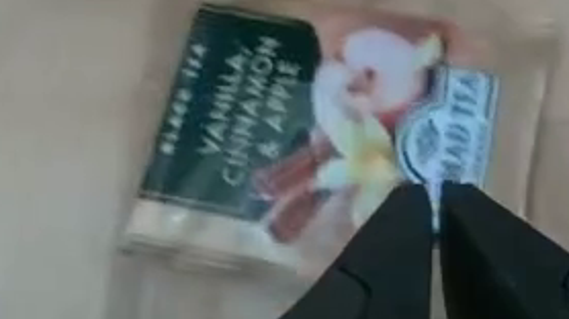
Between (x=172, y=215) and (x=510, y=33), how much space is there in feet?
0.261

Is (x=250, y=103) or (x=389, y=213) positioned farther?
(x=250, y=103)

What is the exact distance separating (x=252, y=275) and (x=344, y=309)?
6.8cm

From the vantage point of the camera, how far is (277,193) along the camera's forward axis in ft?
0.444

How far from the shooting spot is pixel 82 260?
5.46 inches

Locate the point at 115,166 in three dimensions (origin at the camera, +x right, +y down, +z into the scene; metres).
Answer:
(-0.034, 0.001, 0.142)

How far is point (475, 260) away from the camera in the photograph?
8.2 cm

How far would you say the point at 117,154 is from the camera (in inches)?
5.63

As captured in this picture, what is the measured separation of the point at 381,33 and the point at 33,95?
0.076 meters

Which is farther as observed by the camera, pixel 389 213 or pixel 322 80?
pixel 322 80

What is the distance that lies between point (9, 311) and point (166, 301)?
31mm

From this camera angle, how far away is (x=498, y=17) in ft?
0.448

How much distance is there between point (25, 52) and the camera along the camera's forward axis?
0.500 feet

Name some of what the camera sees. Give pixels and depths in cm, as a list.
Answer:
- pale tea packet (320, 127): 13.7 cm

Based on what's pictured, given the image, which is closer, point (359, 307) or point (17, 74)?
point (359, 307)

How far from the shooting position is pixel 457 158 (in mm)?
131

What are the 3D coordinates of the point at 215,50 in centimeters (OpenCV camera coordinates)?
(-1.4, -2.4, 14.5)

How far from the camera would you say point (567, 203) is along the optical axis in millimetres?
125
